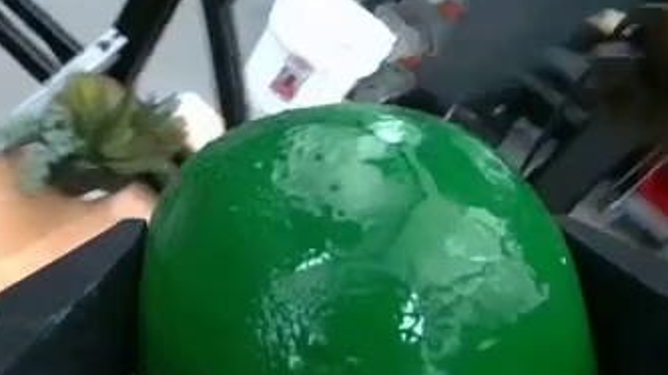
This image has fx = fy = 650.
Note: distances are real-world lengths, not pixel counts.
[request] how far between the spot at pixel (x=460, y=299) and the spot at pixel (x=630, y=113)
[reply] Around 125 mm.
[request] how far between the spot at pixel (x=289, y=225) and the spot at pixel (x=506, y=351)
[reply] Around 28 mm.
[request] how far between the spot at pixel (x=494, y=341) and the spot at pixel (x=422, y=317)
[reply] Around 9 mm.
[request] Compared with the spot at pixel (x=630, y=113), is the spot at pixel (x=289, y=225) closer to the camera?
[reply] Yes.
[request] What's the depth of the spot at pixel (x=506, y=351) in this frame?
[reply] Around 75 mm.
